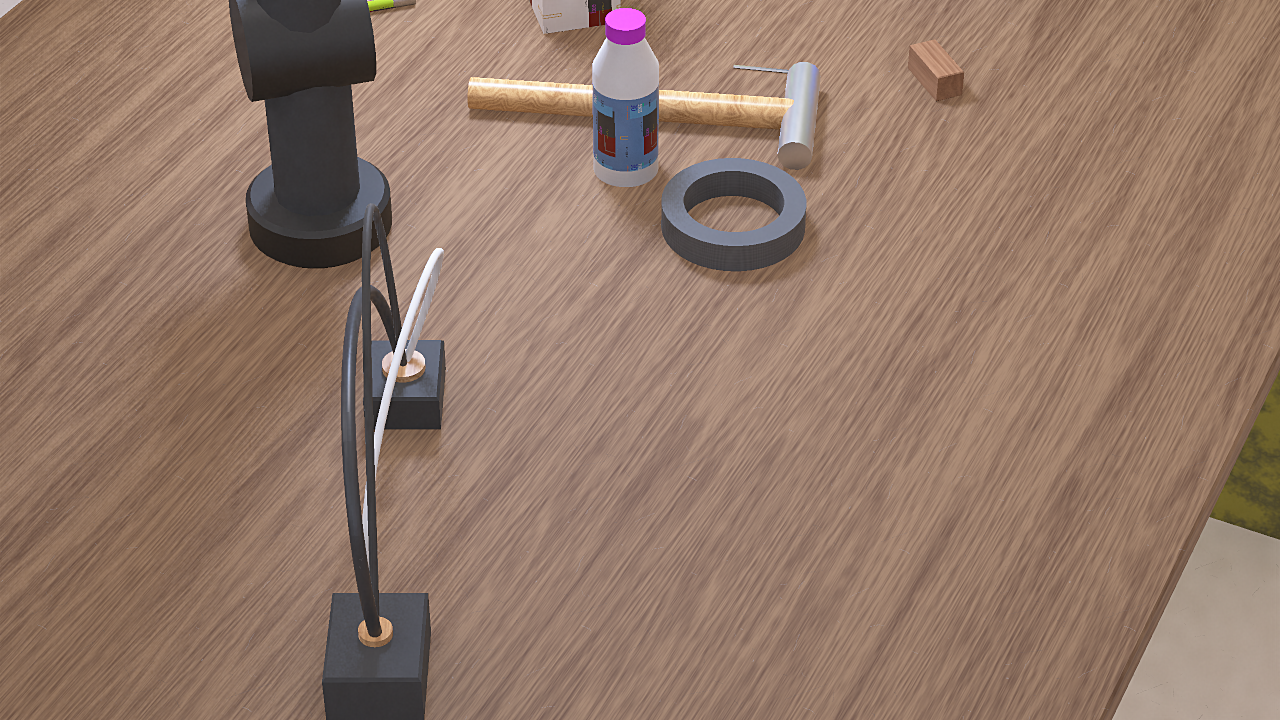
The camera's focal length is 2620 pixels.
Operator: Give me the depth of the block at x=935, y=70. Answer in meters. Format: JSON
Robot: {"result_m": 2.10}
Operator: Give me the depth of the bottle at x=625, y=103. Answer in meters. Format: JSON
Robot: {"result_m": 1.97}
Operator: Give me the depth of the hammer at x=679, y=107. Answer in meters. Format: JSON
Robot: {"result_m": 2.07}
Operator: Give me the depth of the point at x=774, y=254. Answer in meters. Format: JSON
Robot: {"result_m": 1.94}
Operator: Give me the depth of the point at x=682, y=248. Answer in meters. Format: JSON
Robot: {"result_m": 1.95}
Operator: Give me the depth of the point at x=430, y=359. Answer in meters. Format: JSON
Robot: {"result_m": 1.82}
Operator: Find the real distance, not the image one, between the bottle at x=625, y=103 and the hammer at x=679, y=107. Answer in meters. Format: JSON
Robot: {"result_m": 0.11}
